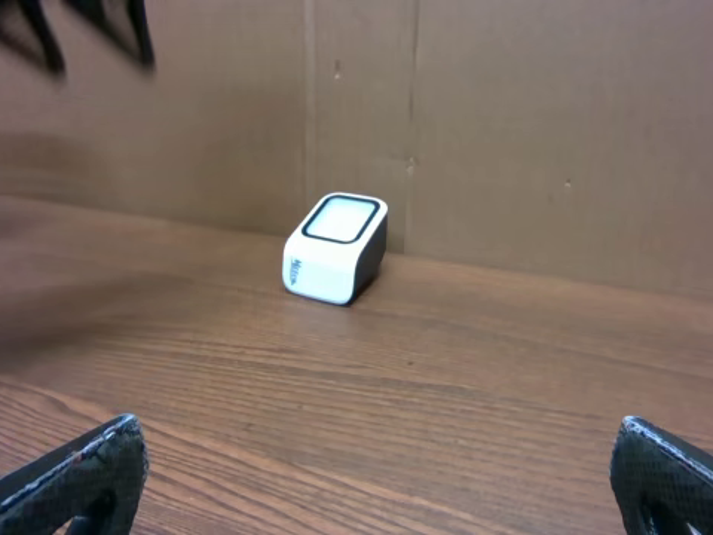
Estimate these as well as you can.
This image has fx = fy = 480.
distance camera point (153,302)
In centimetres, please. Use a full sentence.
In camera coordinates, point (153,302) has a depth of 53.4 centimetres.
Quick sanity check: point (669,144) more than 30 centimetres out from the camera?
yes
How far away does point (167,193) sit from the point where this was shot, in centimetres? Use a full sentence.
Seen from the camera, point (167,193) lies at a depth of 77.8 centimetres.
